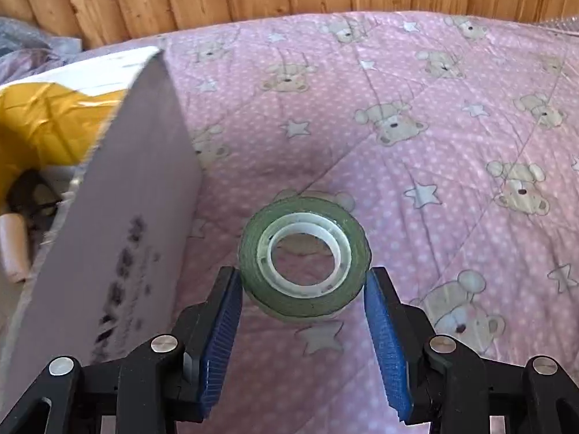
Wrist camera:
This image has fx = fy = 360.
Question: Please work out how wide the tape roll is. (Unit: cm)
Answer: about 4.7cm

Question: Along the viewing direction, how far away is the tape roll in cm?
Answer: about 13.2cm

